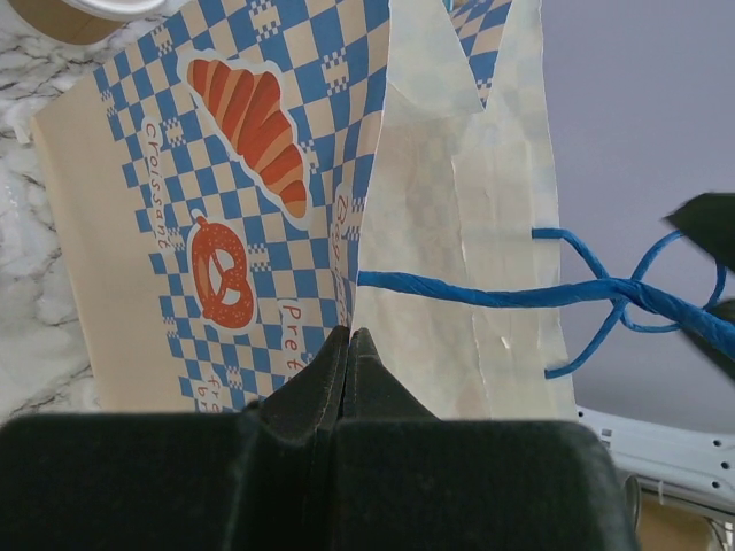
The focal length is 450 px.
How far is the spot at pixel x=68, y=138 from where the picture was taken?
26.6 cm

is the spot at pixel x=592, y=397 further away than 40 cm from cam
yes

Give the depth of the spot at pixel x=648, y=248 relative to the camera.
61.3 cm

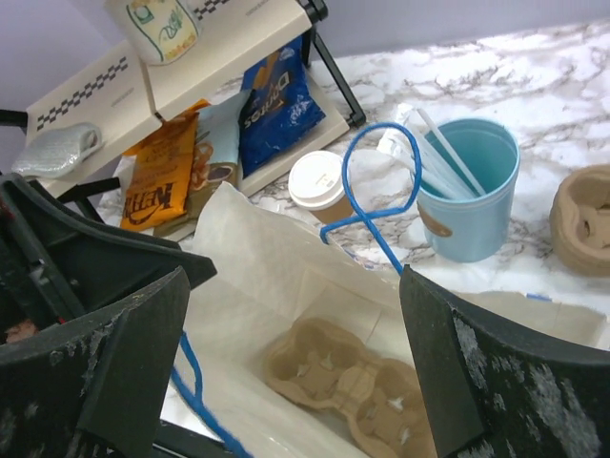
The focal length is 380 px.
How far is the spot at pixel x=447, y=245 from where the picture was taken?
45.6 cm

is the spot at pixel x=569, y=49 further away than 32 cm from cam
yes

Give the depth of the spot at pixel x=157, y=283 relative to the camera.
12.9 cm

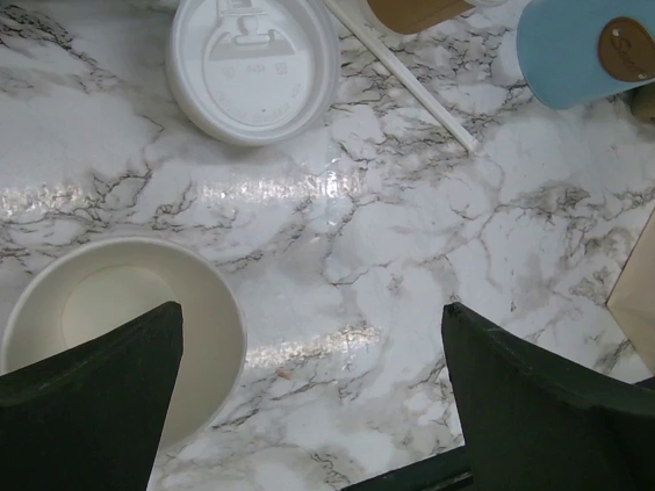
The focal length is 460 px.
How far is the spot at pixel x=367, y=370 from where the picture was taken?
33.1 cm

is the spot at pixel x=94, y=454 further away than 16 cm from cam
no

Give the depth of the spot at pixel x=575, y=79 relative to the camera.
37.9 cm

